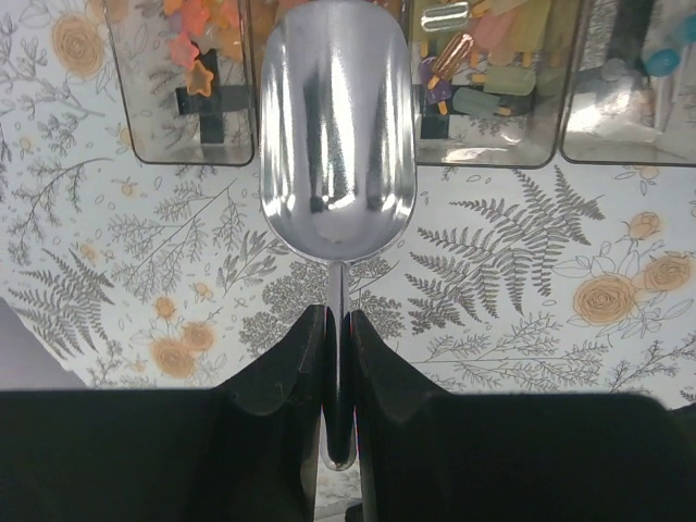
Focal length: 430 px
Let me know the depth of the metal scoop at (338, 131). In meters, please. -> about 0.125 meters
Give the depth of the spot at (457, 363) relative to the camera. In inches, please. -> about 13.6 inches
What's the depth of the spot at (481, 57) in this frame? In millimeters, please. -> about 246 millimeters
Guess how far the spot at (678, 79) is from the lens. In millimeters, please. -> about 238 millimeters
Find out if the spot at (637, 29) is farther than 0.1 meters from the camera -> yes
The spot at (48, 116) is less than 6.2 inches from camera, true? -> no
